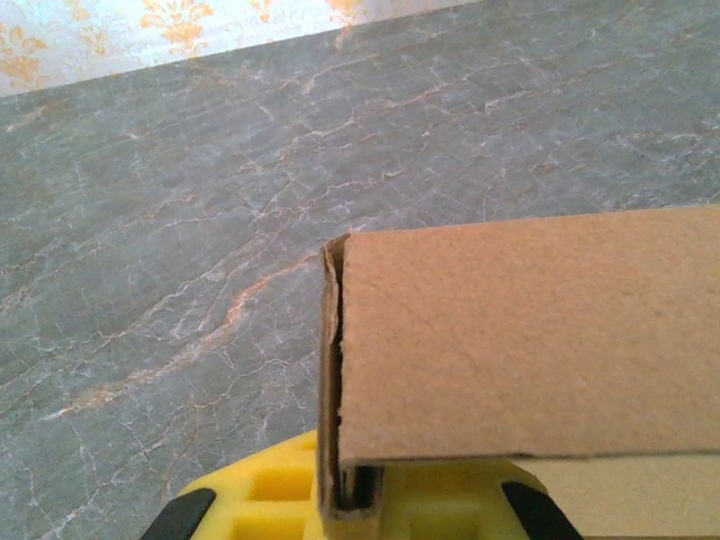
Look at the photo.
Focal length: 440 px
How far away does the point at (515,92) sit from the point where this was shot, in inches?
12.3 inches
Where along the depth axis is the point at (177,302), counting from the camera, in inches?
9.3 inches
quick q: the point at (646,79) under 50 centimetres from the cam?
yes
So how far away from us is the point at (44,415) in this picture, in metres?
0.206 metres
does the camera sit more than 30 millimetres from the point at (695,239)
yes
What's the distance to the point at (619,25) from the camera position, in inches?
13.7 inches
